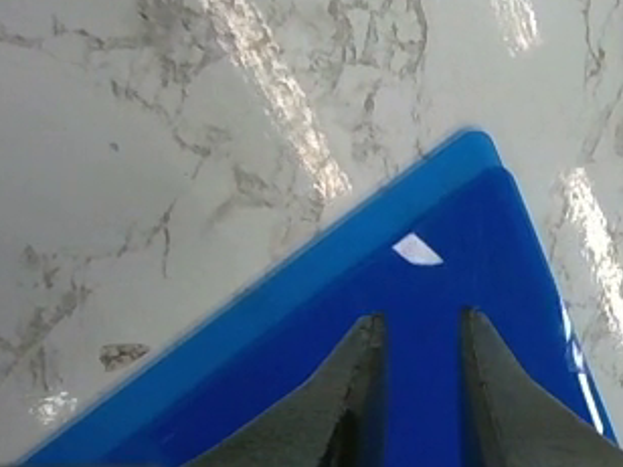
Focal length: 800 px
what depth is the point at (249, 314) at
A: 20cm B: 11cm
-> A
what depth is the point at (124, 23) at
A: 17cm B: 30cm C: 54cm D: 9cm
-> A
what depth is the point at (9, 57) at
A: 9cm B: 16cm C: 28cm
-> B
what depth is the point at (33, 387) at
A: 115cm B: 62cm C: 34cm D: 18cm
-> D
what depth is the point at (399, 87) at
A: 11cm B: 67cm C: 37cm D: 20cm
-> D
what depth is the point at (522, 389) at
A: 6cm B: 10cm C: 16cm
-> B
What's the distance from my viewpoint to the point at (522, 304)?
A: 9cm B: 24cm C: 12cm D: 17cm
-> B
